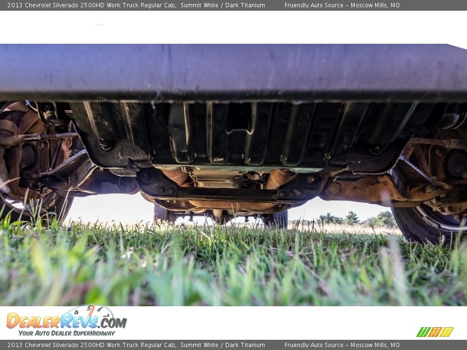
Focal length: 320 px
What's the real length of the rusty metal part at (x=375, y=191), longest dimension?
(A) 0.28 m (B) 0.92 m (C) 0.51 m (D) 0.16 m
(C) 0.51 m
